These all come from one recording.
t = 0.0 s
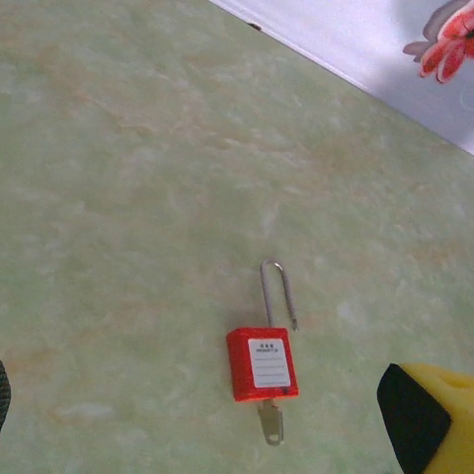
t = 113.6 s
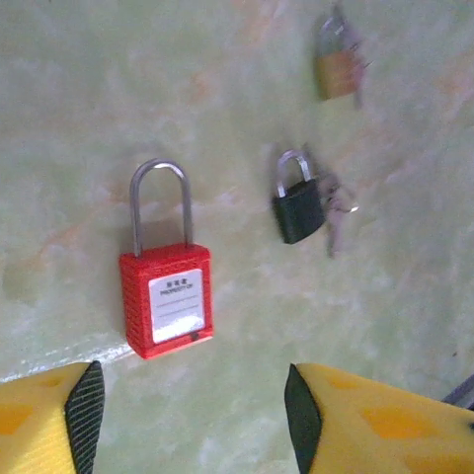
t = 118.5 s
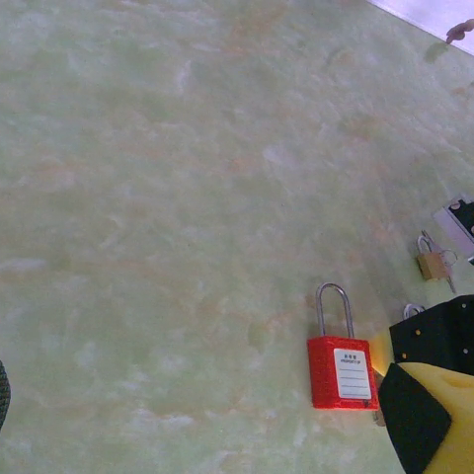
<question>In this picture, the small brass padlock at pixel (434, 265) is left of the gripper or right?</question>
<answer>right</answer>
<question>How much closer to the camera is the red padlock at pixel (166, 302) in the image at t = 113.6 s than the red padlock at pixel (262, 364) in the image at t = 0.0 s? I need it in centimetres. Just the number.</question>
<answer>7.7</answer>
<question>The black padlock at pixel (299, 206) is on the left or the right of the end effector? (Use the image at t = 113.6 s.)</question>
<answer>right</answer>
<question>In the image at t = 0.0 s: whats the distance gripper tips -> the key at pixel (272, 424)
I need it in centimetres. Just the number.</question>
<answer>19.3</answer>
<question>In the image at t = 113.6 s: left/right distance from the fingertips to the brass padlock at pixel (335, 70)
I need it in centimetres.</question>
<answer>right by 7.9</answer>
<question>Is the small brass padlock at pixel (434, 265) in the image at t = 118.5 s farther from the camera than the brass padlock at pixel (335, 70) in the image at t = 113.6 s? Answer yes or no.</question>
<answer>Yes.</answer>
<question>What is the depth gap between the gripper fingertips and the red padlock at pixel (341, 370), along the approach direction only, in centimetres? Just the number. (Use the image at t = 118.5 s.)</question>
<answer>10.9</answer>
